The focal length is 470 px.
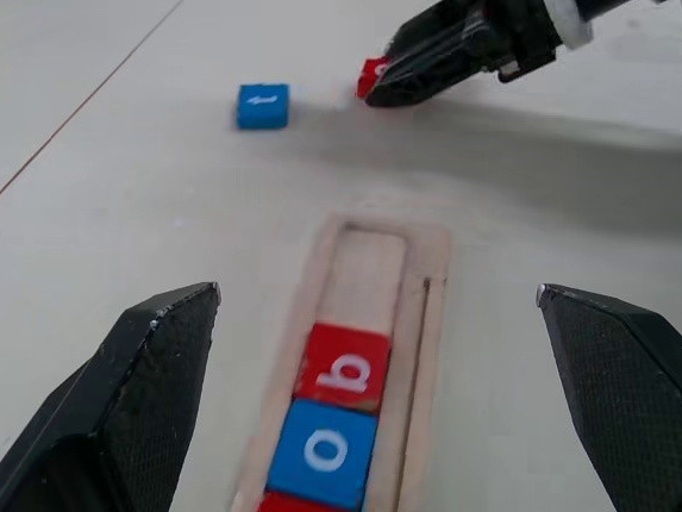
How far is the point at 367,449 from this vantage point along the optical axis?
0.516 feet

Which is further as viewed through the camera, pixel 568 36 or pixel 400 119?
pixel 400 119

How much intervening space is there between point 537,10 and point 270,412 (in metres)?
0.216

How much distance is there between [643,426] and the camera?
69 mm

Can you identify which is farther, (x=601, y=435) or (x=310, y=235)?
(x=310, y=235)

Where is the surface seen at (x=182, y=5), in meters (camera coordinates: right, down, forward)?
(-0.127, -0.201, 0.375)

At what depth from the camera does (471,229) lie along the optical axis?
0.224m

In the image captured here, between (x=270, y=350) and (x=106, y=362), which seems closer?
(x=106, y=362)

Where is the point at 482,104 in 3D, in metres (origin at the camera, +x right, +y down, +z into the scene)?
(0.085, -0.091, 0.283)

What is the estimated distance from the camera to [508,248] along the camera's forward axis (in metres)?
0.217

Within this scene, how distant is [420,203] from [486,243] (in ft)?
0.126

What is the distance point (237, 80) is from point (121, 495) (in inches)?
11.34

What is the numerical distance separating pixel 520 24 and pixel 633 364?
20.8cm

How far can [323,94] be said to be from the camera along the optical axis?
294mm

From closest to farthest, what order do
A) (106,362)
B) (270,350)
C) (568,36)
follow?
(106,362) < (270,350) < (568,36)

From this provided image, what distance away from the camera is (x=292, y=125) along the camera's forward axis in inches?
10.89

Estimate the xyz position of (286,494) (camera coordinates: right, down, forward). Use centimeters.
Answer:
(-1.8, 7.7, 14.8)

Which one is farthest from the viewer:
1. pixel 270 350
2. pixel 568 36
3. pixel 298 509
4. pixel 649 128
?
pixel 649 128

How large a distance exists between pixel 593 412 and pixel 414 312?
11.5cm

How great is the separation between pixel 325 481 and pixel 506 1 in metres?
0.227

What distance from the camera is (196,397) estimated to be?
0.087m

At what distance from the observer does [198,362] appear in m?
0.088

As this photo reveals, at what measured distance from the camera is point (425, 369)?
18.0 cm
